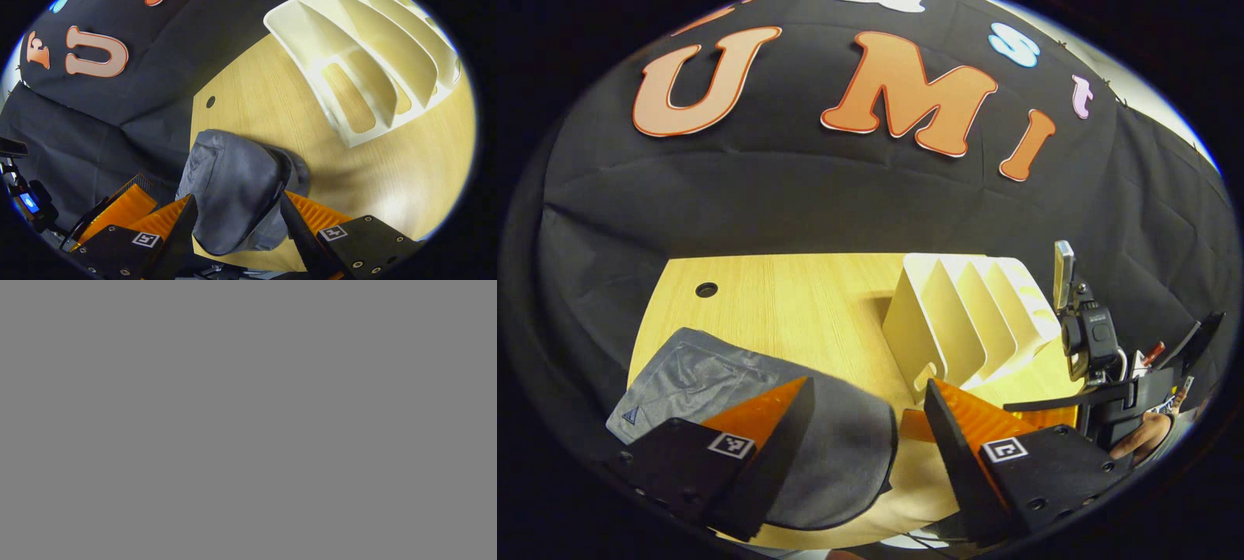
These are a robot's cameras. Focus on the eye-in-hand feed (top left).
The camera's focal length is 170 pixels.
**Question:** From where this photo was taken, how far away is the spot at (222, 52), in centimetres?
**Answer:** I'd say 49.2 centimetres.

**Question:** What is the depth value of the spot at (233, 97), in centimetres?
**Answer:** About 50.2 centimetres from the camera.

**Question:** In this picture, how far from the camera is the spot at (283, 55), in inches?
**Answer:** The spot at (283, 55) sits about 15.3 inches away.

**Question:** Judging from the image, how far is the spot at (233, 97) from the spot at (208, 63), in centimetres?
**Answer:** Best guess: 19.5 centimetres.

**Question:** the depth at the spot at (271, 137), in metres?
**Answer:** That's 0.362 metres.

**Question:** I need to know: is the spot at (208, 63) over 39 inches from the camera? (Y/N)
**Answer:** N

